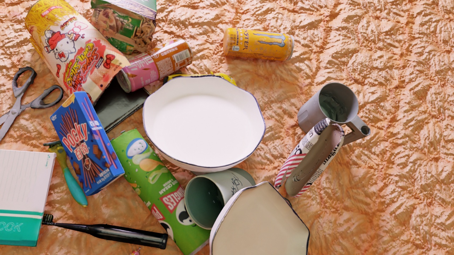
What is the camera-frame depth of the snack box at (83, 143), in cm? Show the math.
Edge pixels: (64, 101), (105, 187)
Real size across the line of sight ≈ 15.9 cm
Apparent size = √((105 - 64)² + (187 - 101)²) = 95 px
Focal length ≈ 330 px
Distance from the camera = focal length × real size / apparent size = 330 × 15.9 / 95 = 55.2 cm
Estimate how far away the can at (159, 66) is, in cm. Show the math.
Edge pixels: (118, 82), (191, 49)
Real size across the line of sight ≈ 15.5 cm
Apparent size = √((191 - 118)² + (82 - 49)²) = 80 px
Distance from the camera = focal length × real size / apparent size = 330 × 15.5 / 80 = 63.9 cm
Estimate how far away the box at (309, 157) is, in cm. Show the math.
Edge pixels: (339, 124), (287, 193)
Real size across the line of sight ≈ 16.0 cm
Apparent size = √((339 - 287)² + (193 - 124)²) = 86 px
Distance from the camera = focal length × real size / apparent size = 330 × 16.0 / 86 = 61.4 cm
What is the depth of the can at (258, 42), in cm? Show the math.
Edge pixels: (223, 41), (293, 47)
Real size across the line of sight ≈ 15.2 cm
Apparent size = √((293 - 223)² + (47 - 41)²) = 70 px
Distance from the camera = focal length × real size / apparent size = 330 × 15.2 / 70 = 71.7 cm
